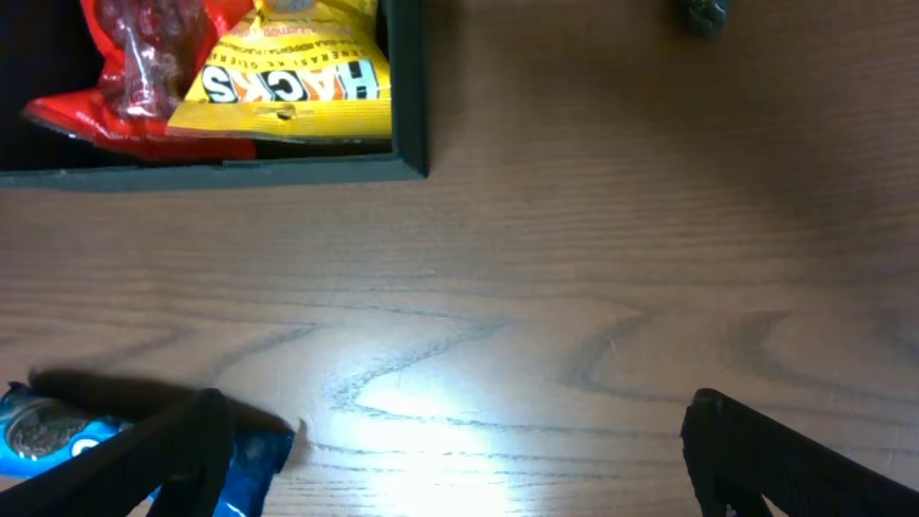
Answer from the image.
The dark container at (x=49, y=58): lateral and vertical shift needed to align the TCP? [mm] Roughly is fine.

left: 214 mm; up: 65 mm

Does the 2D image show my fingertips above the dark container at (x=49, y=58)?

no

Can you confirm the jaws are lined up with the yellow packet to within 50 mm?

no

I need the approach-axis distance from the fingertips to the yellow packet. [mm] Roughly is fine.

164 mm

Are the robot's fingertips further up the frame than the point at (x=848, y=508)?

yes

